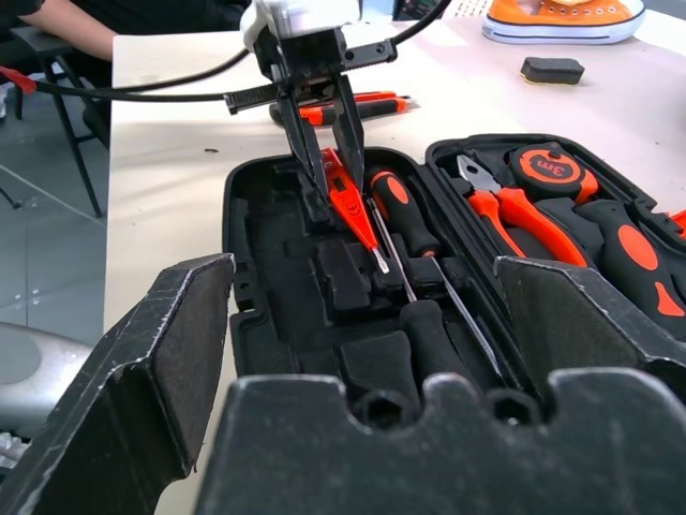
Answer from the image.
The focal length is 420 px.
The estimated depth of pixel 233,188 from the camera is 292 mm.
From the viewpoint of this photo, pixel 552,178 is 314 mm away.
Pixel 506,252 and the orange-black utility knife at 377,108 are 237 mm apart.
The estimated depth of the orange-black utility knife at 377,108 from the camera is 428 mm.
